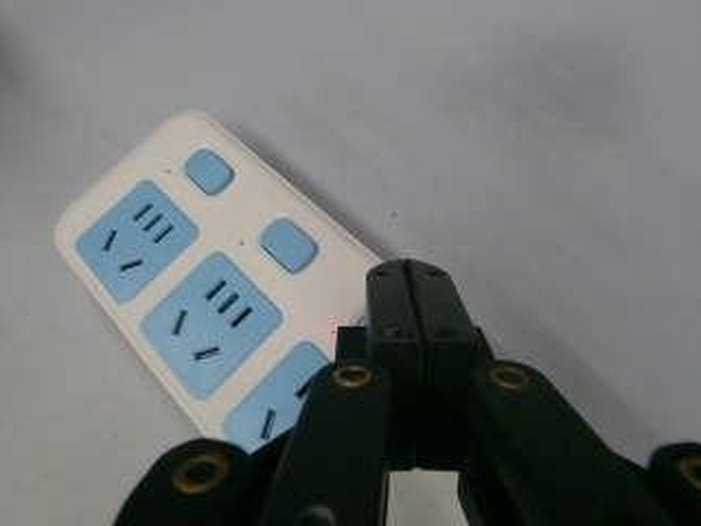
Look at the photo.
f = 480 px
Not the pixel distance, the real one: how far is the spot at [104, 51] from the strip at [178, 288]? Measure in centimetres.
Answer: 16.5 cm
What's the distance between the spot at [99, 459] and the spot at [559, 112]? Measure in centimetres.
Answer: 20.9 cm
